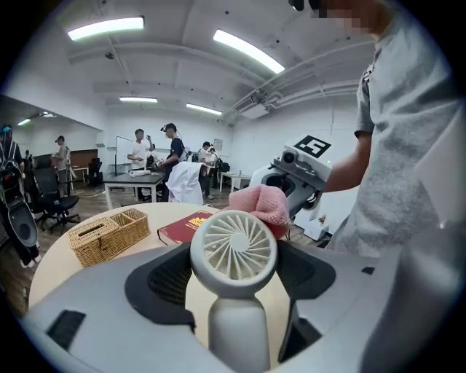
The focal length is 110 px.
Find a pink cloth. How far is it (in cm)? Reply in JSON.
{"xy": [264, 201], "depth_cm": 9.5}
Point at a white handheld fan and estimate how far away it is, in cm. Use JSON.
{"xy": [234, 248], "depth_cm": 7.0}
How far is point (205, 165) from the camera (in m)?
1.163
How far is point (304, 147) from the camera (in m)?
0.165
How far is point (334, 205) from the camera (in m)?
1.699
